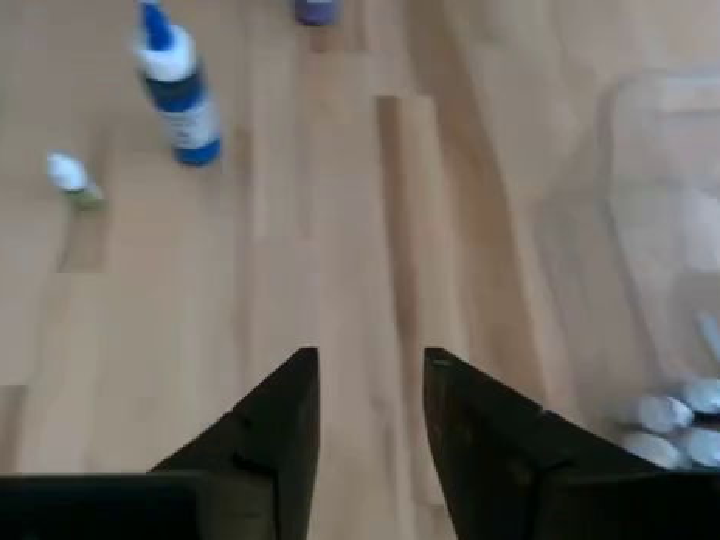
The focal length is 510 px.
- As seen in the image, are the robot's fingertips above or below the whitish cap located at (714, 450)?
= above
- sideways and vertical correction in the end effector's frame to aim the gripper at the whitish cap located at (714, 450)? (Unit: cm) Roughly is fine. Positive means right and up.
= (+19, -12)
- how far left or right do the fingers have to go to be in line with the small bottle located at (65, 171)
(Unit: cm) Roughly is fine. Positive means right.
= -17
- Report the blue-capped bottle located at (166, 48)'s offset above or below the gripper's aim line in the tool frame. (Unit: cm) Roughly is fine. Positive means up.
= +8
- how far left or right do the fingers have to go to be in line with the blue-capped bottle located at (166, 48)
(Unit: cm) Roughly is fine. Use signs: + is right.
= -10
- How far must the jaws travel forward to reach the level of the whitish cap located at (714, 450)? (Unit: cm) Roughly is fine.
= 11
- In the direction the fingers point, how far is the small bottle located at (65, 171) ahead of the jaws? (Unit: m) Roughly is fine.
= 0.20
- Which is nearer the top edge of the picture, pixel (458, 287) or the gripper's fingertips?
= pixel (458, 287)
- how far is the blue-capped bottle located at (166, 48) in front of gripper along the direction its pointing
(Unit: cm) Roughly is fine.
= 19
